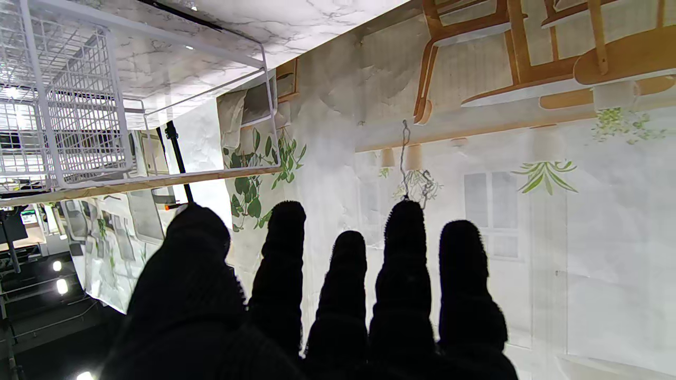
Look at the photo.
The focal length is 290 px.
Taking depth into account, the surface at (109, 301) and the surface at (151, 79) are 250.0 cm apart.
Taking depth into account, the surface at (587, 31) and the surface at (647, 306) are 40.3 cm apart.
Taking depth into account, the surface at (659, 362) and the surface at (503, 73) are 47.5 cm apart.
